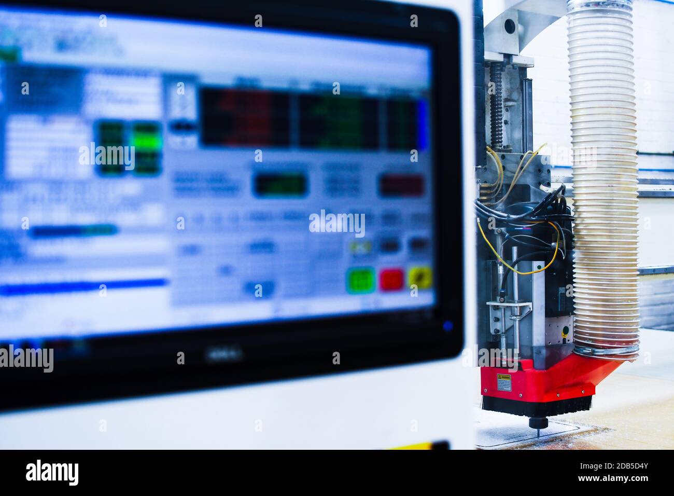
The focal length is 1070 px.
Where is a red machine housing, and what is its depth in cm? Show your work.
Location: (545, 386)
Endpoints: (482, 395), (619, 366)
Size in the image = √((619 - 482)² + (395 - 366)²) = 140 px
Physical size ≈ 42.0 cm
Depth = focal length · physical size / size in the image = 1070 · 42.0 / 140 = 321.0 cm
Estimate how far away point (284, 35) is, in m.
1.54
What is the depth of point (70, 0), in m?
1.48
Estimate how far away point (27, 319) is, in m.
1.48
